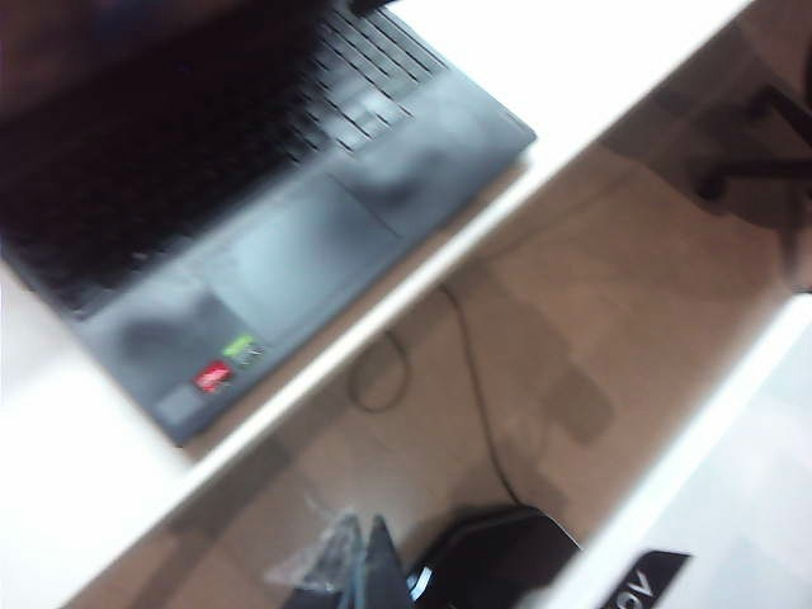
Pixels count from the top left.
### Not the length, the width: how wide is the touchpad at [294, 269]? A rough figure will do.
A gripper closing on the touchpad at [294, 269] needs an opening of about 12 cm.

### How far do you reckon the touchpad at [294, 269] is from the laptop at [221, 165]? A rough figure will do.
Measured point to point, the touchpad at [294, 269] and the laptop at [221, 165] are 10 cm apart.

